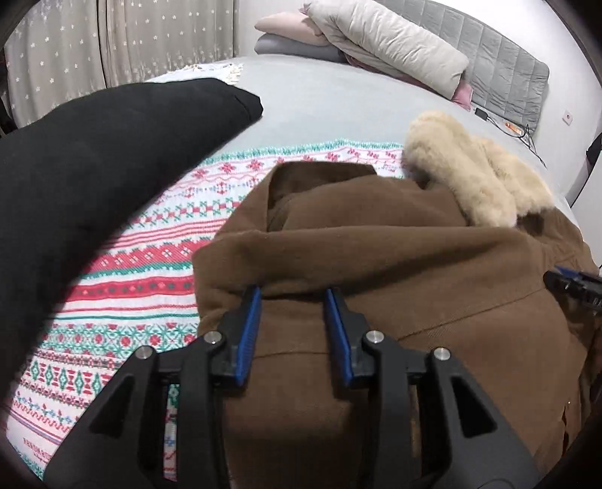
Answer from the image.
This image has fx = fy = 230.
How far is the spot at pixel (241, 111) from me, looking through this camera?
A) 287 mm
B) 165 mm
C) 869 mm
D) 499 mm
A
Say whether the spot at pixel (187, 57) sits closer to the lens than the bed at (339, 94) does.
A) Yes
B) No
B
Depth of the spot at pixel (190, 109) from the viewer?
A) 115 mm
B) 456 mm
C) 58 mm
D) 229 mm
D
What's the distance to the spot at pixel (452, 136) from the camera position?
A) 313 mm
B) 187 mm
B
Along the viewing direction, how far away is the spot at pixel (356, 231)?
A) 54 mm
B) 219 mm
C) 27 mm
D) 109 mm
D
Tell me how far it is between the bed at (339, 94) and the spot at pixel (356, 231).
A) 803 mm
B) 531 mm
B
how far away is the spot at pixel (102, 250) from the spot at pixel (190, 109)
A) 124 mm
B) 446 mm
C) 190 mm
D) 291 mm
C
